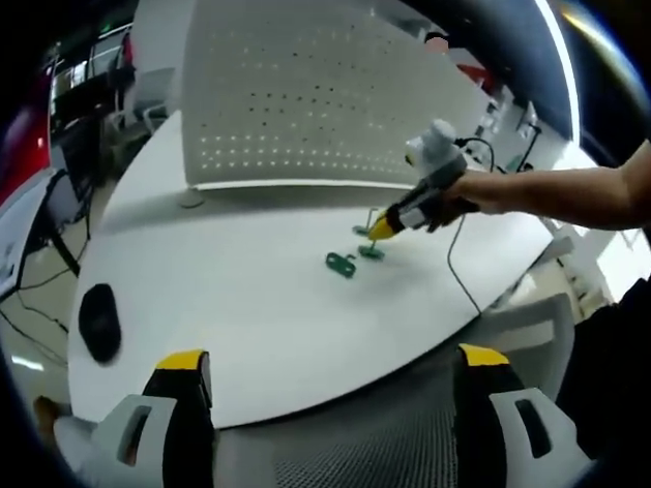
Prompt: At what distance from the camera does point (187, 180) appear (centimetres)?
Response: Point (187, 180) sits about 33.4 cm away.

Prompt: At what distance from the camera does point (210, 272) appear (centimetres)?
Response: That's 25.6 cm.

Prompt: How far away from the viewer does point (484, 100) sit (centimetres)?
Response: It's 39.8 cm away.

